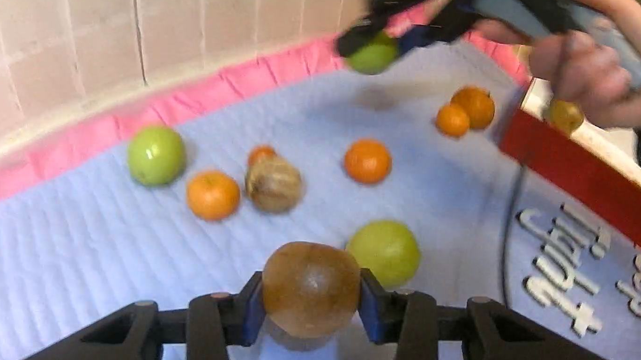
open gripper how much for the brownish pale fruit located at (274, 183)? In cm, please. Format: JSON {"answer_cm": 4.5}
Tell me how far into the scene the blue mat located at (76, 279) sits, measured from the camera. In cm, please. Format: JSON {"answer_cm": 19.9}
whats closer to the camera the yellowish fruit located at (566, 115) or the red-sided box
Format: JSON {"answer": "red-sided box"}
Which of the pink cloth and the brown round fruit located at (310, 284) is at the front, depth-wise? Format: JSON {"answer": "brown round fruit"}
